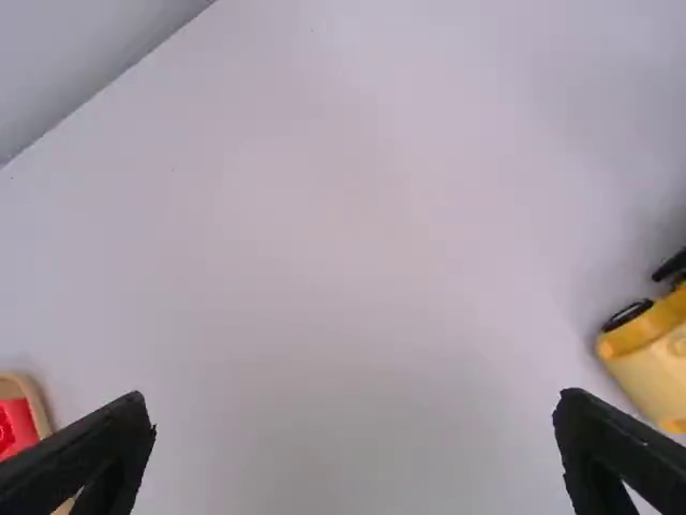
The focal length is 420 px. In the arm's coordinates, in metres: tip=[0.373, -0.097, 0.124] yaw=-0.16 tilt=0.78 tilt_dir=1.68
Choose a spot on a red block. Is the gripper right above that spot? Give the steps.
Red block: pixel (16, 426)
Going straight down, the gripper lands at: (423, 396)
Gap right in the image ~ -0.262 m
Gap up in the image ~ -0.018 m
Image right, in the arm's axes = (cos(yaw), sin(yaw)) = (cos(-0.16), sin(-0.16)) = (0.987, -0.159)
Image up, in the arm's axes = (-sin(yaw), cos(yaw)) = (0.159, 0.987)
Move = gap right * image right + gap up * image up = -0.262 * (0.987, -0.159) + (-0.018) * (0.159, 0.987) = (-0.261, 0.024) m
New position = tip + move = (0.373, -0.097) + (-0.261, 0.024) = (0.112, -0.073) m
Length of the move = sqrt((-0.261)**2 + 0.024**2) = 0.262 m
Lined up (within 0.02 m)? 0.262 >= 0.02, so no
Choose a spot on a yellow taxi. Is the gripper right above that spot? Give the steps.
Yellow taxi: pixel (654, 359)
Going straight down, the gripper lands at: (423, 396)
Gap right in the image ~ 0.108 m
Gap up in the image ~ 0.016 m
Image right, in the arm's axes = (cos(yaw), sin(yaw)) = (cos(-0.16), sin(-0.16)) = (0.987, -0.159)
Image up, in the arm's axes = (-sin(yaw), cos(yaw)) = (0.159, 0.987)
Move = gap right * image right + gap up * image up = 0.108 * (0.987, -0.159) + 0.016 * (0.159, 0.987) = (0.109, -0.001) m
New position = tip + move = (0.373, -0.097) + (0.109, -0.001) = (0.482, -0.098) m
Length of the move = sqrt(0.109**2 + (-0.001)**2) = 0.109 m
Lined up (within 0.02 m)? 0.109 >= 0.02, so no
